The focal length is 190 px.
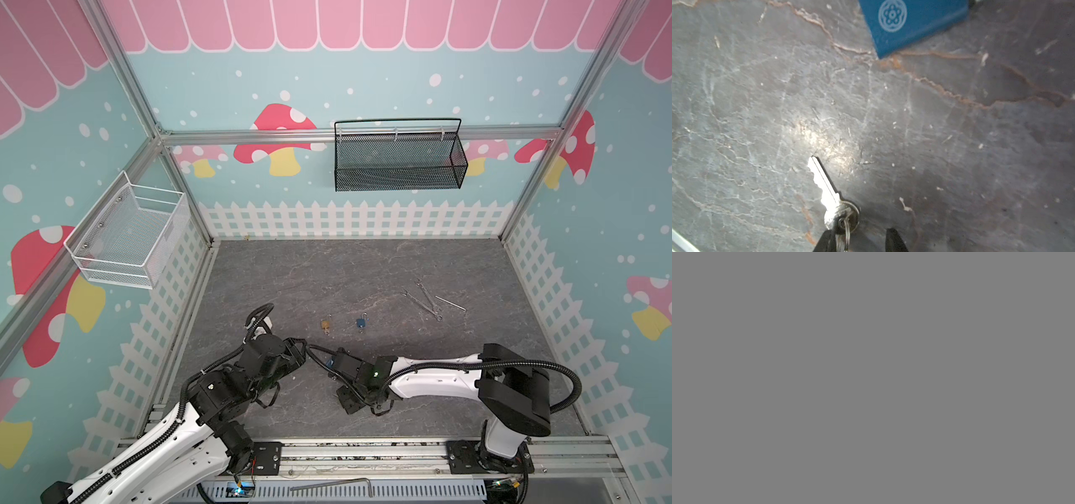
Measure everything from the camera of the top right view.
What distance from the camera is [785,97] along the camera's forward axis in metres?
0.10

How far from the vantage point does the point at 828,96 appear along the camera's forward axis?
9.2 centimetres

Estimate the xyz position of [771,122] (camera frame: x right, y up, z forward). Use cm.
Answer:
(-5.5, 0.2, 9.8)

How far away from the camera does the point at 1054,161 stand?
8.4cm

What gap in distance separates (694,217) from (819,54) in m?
0.13

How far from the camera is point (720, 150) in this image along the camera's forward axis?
0.10 meters

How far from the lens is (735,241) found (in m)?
0.11

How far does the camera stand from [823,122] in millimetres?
94

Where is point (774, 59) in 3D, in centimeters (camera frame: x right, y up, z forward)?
(-5.0, 3.1, 9.3)

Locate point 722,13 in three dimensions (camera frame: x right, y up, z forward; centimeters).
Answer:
(-7.7, 5.4, 9.3)

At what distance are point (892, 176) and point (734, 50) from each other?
0.10 metres

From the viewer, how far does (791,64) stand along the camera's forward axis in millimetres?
92

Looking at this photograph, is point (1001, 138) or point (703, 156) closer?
point (1001, 138)

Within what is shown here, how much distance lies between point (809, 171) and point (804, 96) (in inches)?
1.47

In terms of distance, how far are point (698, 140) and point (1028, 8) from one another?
0.569 feet

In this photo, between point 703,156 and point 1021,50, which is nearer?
point 1021,50

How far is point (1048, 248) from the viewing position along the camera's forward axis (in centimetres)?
8.9

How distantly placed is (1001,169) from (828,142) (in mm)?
81

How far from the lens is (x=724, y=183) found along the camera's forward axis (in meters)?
0.11

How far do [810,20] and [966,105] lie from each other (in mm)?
79
